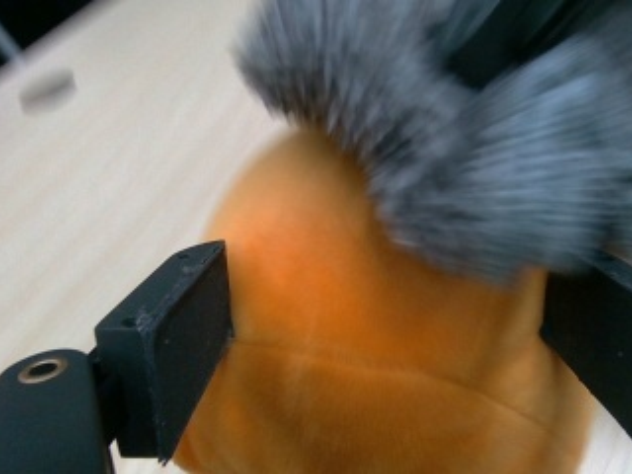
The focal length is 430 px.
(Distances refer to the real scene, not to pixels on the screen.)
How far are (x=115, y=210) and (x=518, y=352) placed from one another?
0.256 meters

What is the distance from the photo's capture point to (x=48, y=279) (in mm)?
252

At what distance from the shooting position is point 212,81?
0.346 metres

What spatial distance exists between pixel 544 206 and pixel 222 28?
39.5 cm

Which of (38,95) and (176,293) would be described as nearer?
(176,293)

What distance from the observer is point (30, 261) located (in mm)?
265

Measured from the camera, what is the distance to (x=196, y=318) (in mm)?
77

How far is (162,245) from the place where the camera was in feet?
0.813

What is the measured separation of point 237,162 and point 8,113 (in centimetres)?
24.9

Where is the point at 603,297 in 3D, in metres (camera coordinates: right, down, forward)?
(0.051, 0.011, 0.072)

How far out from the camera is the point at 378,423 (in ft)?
0.289

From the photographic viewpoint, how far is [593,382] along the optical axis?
7.4cm

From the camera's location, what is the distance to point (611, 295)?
7.0cm

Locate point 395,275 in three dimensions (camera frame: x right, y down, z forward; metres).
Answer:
(0.017, 0.008, 0.088)

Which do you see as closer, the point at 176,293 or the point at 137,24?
the point at 176,293

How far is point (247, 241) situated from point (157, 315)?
32 millimetres

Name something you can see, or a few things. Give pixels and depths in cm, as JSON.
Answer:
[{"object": "grey fuzz", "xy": [482, 168], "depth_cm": 7.5}]

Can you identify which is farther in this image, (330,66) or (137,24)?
(137,24)
